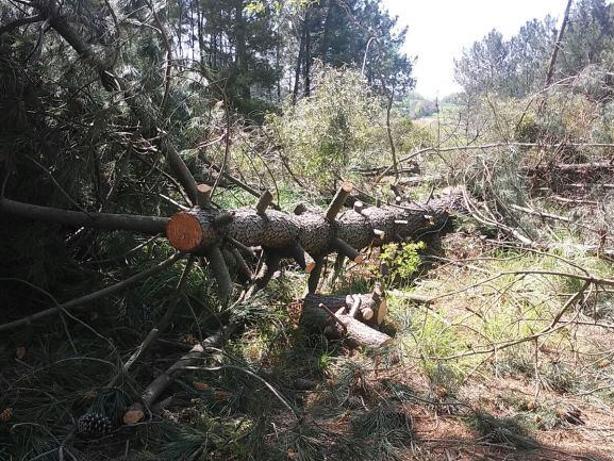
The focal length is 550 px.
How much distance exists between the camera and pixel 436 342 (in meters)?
3.55

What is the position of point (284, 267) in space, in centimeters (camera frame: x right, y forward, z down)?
(-19, 479, 32)

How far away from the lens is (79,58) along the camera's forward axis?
346 cm

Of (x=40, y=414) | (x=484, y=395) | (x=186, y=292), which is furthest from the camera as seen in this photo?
(x=186, y=292)

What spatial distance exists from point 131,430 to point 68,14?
254 centimetres

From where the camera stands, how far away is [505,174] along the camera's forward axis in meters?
6.09

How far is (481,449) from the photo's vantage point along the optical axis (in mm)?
2520

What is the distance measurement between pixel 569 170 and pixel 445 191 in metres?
1.71

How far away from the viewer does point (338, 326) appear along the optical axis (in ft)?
12.0

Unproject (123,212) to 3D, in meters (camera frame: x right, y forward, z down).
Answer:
(-1.27, 3.88, -0.13)

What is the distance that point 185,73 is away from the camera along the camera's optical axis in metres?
4.03

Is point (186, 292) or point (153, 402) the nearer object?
point (153, 402)

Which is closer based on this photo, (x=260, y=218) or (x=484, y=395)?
(x=484, y=395)

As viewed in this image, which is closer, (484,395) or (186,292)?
(484,395)

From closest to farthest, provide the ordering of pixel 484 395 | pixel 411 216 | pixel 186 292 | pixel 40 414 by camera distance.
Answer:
pixel 40 414, pixel 484 395, pixel 186 292, pixel 411 216

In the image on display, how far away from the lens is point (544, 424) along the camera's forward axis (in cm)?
277

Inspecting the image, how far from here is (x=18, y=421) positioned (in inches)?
98.1

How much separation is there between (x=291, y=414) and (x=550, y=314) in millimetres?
2121

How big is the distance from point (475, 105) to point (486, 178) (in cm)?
311

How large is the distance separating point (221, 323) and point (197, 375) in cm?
48

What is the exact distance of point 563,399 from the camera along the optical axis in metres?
3.05

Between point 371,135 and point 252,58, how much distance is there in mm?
9168

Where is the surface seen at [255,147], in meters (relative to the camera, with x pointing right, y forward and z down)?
(-0.60, 6.53, -0.98)
